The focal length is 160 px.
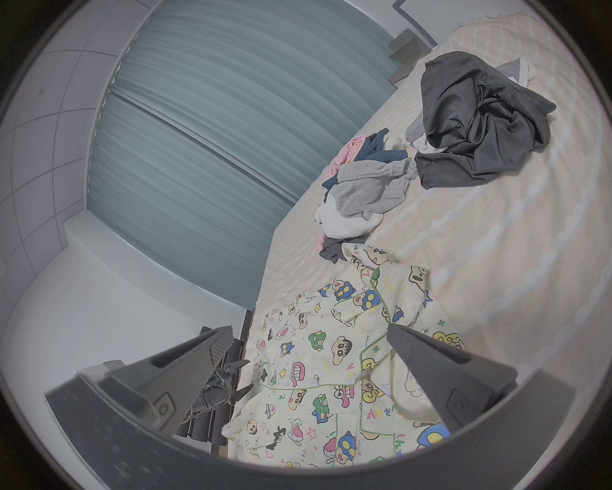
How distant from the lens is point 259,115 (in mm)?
1035

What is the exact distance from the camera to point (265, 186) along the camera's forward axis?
52.83 inches

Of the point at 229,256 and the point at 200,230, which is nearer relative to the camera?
the point at 200,230

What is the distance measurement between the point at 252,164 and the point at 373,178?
1.175 m

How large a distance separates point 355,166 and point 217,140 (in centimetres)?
127.6

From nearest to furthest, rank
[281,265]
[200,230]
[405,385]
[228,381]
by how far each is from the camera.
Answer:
[405,385]
[228,381]
[281,265]
[200,230]

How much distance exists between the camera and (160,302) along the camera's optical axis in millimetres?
1411

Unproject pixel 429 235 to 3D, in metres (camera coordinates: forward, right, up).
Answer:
(0.227, 0.200, 0.015)

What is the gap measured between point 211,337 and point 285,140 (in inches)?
54.95

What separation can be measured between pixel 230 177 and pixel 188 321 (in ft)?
5.376

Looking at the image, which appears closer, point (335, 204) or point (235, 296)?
point (335, 204)

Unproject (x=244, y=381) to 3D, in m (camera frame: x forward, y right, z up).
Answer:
(0.455, -0.214, -0.477)

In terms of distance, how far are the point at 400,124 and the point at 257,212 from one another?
1293 mm

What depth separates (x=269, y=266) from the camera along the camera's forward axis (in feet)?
3.114

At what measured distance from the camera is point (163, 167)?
1.135m

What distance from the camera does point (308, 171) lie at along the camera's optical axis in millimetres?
1304

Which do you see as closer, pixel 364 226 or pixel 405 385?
pixel 405 385

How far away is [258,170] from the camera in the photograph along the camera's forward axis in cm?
125.8

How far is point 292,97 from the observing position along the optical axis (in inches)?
38.82

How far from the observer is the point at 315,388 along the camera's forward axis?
0.792ft

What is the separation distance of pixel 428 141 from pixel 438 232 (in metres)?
0.194

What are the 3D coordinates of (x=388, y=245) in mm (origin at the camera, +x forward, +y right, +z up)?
(297, 158, -1)

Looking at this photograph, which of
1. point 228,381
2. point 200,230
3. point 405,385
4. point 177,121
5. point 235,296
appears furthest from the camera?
point 235,296
